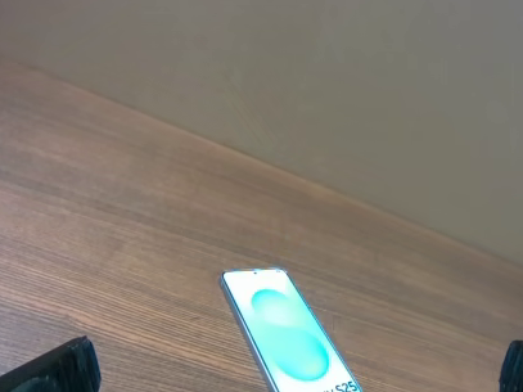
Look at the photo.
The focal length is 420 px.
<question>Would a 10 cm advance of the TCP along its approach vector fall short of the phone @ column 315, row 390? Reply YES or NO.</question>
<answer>YES.</answer>
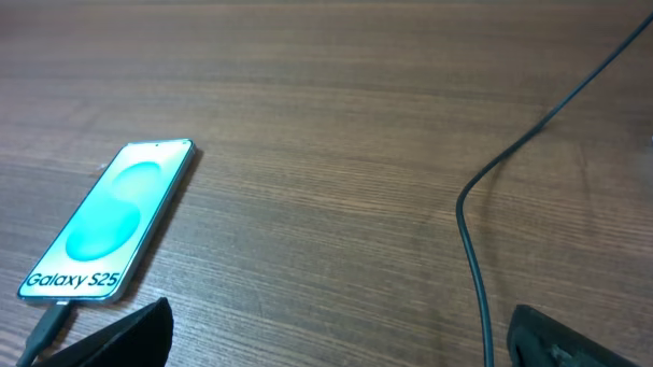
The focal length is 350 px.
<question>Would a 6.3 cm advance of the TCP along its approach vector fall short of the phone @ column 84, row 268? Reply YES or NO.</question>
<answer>YES.</answer>
